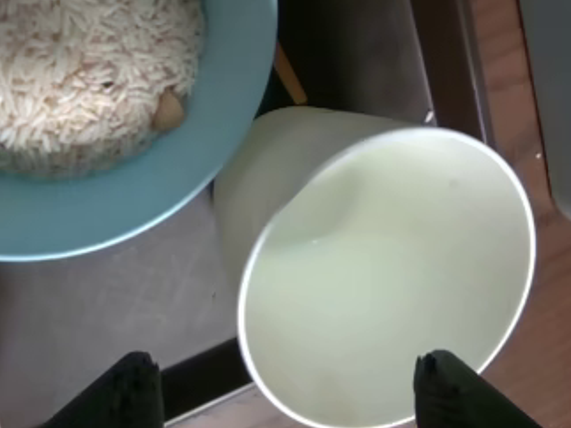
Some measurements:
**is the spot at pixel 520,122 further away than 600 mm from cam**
Nope.

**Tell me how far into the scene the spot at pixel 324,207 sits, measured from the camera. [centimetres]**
Approximately 19.6 cm.

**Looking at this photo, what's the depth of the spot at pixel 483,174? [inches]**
Roughly 5.4 in from the viewpoint.

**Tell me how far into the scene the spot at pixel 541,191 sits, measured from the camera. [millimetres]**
245 mm, roughly.

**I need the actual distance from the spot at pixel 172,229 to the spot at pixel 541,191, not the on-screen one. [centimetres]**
15.6 cm

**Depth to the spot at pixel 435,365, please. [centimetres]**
Close to 8.9 cm.

